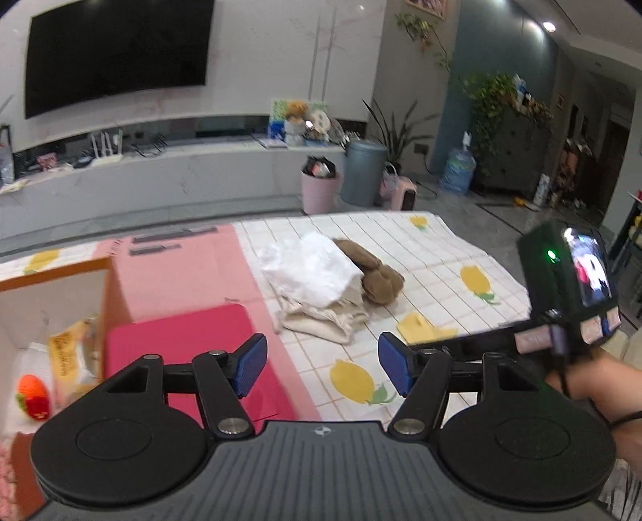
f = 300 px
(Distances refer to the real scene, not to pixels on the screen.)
Checking: how far is the point at x=330, y=208 from the point at x=447, y=209?
Answer: 99cm
Checking: how far is the point at x=450, y=31 from the point at x=171, y=127?
Answer: 227cm
Checking: how far is the point at x=359, y=358 from the point at x=383, y=249?
Answer: 28cm
How far back from the lens is the point at x=171, y=127?
Answer: 149cm
Say which is more distant from the camera: the point at x=383, y=249 or the point at x=359, y=358.
Answer: The point at x=383, y=249
Nearer to camera: the point at x=148, y=225, or the point at x=450, y=31?
Answer: The point at x=148, y=225
Work out which of the point at x=330, y=208 and the point at x=447, y=209 is closer to the camera.
Answer: The point at x=330, y=208
